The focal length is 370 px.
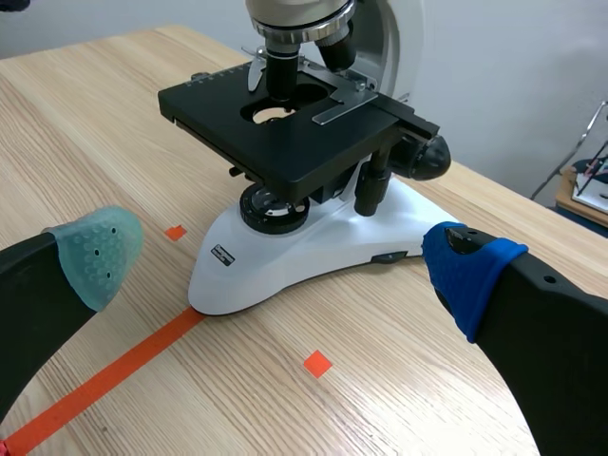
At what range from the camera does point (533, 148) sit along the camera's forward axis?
133.1 cm

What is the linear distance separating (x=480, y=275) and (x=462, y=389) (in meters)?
0.29

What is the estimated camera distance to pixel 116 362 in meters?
0.31

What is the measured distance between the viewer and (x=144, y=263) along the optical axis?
1.272 ft

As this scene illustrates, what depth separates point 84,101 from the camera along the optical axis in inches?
23.27

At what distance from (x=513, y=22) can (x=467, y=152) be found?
18.69 inches

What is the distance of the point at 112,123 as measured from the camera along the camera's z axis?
1.828 ft

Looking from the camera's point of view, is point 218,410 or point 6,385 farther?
point 218,410

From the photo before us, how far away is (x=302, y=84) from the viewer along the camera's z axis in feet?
0.97

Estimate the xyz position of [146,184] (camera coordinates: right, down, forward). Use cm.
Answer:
(-20.8, -5.2, 47.0)

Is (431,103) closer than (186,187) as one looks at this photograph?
No

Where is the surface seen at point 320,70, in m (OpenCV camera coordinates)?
(0.009, -0.129, 0.307)

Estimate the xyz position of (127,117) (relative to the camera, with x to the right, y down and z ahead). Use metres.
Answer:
(-0.283, -0.169, 0.572)

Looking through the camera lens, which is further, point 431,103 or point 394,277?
point 431,103

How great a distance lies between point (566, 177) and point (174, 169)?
1134 mm

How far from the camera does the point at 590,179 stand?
1014 millimetres

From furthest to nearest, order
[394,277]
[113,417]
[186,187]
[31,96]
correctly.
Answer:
[31,96]
[186,187]
[394,277]
[113,417]

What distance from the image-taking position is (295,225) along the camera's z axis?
0.34m

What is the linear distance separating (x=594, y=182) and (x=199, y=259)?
1.16 meters

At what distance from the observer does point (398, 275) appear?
0.41 meters

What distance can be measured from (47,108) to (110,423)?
507mm

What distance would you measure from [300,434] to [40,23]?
107.4 cm

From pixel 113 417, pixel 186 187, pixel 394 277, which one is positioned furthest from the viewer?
pixel 186 187
